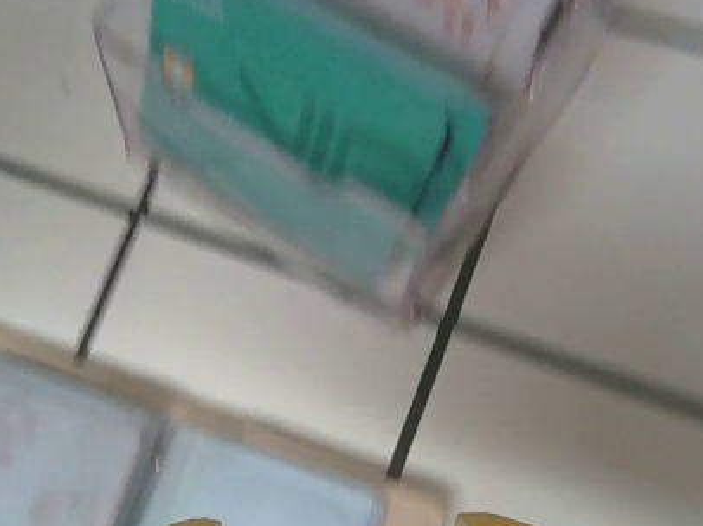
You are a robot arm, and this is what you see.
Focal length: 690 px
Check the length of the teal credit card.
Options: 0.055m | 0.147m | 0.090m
0.090m
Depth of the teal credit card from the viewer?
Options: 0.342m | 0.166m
0.166m
